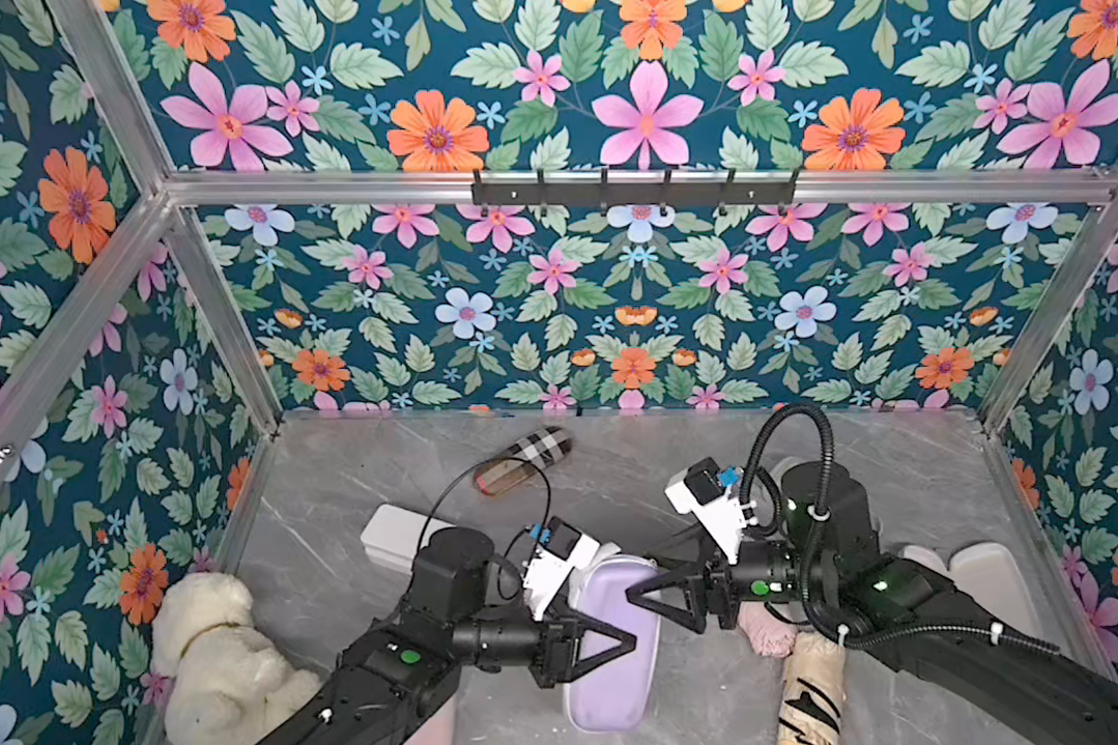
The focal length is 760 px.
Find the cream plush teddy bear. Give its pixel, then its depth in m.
(230, 690), 0.827 m
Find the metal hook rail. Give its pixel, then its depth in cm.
(539, 194), 93.6 cm
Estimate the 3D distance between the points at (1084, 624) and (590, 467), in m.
0.722
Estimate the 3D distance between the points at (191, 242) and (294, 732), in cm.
74.7
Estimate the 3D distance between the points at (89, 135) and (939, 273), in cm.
107.4
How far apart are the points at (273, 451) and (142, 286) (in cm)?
34.9
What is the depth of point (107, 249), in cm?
86.0
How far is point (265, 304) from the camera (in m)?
1.108
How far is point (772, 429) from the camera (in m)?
0.649
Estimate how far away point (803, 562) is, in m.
0.670
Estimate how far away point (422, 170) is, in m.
0.948
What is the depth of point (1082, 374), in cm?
105.9
